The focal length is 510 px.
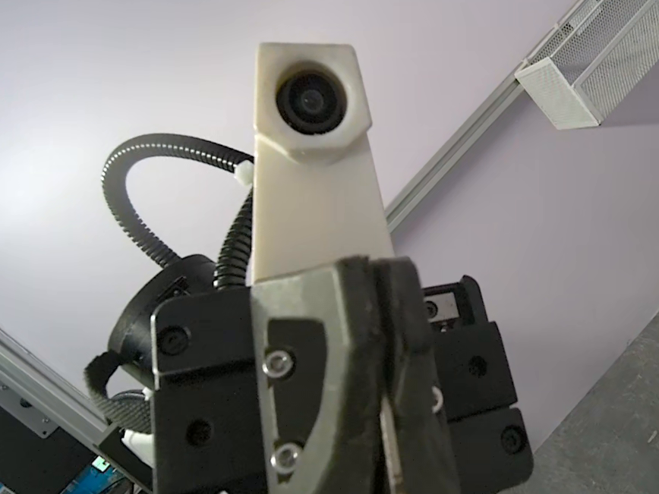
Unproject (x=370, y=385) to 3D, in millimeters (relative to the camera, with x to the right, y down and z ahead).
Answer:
(7, 21, 84)

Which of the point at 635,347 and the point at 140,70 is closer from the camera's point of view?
the point at 635,347

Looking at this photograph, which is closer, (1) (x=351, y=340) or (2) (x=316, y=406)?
(1) (x=351, y=340)

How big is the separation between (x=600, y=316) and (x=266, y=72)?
2.347 feet

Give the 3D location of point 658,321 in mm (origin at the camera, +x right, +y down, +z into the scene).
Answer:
(477, 103, 651)

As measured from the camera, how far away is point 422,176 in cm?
72.7

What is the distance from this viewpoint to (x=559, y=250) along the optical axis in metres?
0.721

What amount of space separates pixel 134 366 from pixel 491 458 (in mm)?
158

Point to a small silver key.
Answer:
(391, 438)

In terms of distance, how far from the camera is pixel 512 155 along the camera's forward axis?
28.41 inches

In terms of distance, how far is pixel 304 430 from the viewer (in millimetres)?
129

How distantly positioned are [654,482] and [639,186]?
415 mm

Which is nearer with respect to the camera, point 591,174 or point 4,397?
point 591,174

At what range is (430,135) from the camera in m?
0.728

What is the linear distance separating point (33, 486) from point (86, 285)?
0.341 m

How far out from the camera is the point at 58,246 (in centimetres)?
81.3

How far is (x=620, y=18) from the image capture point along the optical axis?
0.656m

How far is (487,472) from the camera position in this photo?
13.9 cm
